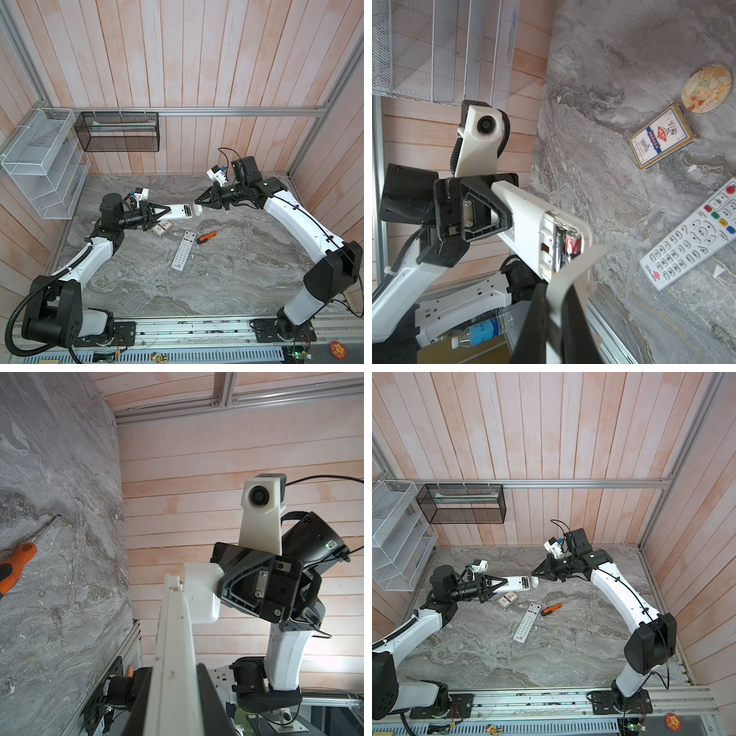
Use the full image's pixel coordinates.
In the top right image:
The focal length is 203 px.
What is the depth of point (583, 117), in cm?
49.0
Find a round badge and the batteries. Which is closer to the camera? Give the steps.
Round badge: pixel (706, 86), depth: about 27.2 cm
Batteries: pixel (568, 249), depth: about 12.6 cm
Depths: 12.6 < 27.2
Closer: batteries
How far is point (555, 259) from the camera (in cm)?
13.8
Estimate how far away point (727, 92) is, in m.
0.256
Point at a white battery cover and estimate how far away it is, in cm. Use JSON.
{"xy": [573, 270], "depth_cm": 9.0}
